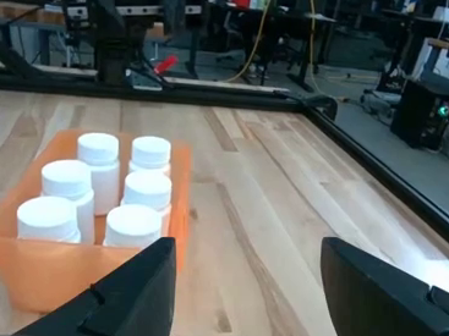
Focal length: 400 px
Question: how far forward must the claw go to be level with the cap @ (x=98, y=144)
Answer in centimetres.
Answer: Approx. 23.6 centimetres

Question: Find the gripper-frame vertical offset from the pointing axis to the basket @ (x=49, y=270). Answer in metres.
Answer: Down: 0.071 metres

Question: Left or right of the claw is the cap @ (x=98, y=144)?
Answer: Left

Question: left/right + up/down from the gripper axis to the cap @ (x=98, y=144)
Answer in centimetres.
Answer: Left: 11.5 centimetres / down: 2.4 centimetres

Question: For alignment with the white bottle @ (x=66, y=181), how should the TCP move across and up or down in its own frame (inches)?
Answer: Left: 4.7 inches / down: 1.4 inches

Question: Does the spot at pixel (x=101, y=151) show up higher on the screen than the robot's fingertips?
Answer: Yes

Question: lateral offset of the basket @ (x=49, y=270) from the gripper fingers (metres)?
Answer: Left: 0.113 metres

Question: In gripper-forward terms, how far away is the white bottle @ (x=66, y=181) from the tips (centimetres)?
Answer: Approx. 17.2 centimetres

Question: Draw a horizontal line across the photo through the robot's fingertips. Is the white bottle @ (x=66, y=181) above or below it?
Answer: Above

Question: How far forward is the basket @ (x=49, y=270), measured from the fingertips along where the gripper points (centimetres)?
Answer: Approx. 11.0 centimetres

